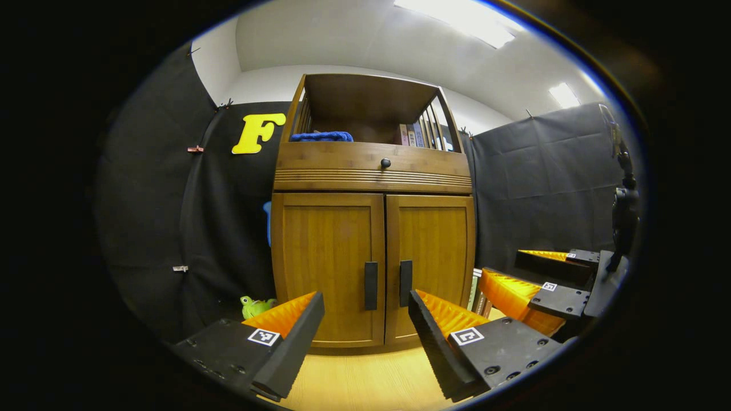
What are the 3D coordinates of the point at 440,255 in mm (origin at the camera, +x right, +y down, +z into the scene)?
(216, 151, 466)

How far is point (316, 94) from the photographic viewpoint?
67.1 cm

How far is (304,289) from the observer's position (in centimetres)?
40.5

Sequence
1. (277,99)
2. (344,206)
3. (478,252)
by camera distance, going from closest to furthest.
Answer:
(344,206)
(277,99)
(478,252)

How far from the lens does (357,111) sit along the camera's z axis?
824 mm

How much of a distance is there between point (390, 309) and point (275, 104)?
4.455 ft

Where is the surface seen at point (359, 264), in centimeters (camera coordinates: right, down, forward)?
(-1.1, 15.8, 43.5)

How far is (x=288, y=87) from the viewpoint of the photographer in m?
1.055

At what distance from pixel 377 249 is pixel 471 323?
1.221 ft

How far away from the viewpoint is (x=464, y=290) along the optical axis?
0.458 m

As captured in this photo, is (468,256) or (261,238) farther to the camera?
(261,238)

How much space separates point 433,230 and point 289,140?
52.7cm

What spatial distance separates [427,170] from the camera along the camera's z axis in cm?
49.1

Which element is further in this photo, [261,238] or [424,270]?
[261,238]

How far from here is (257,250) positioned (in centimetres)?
80.7

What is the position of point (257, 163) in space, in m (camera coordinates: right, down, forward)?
(-0.578, -0.275, 0.846)

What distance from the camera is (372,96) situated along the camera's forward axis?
2.297ft

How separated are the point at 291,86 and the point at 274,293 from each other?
1644mm

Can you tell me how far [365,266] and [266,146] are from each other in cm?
90.3

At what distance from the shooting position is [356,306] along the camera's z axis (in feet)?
1.374

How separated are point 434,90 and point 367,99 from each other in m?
0.319

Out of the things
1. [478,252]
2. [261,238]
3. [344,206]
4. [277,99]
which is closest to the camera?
[344,206]
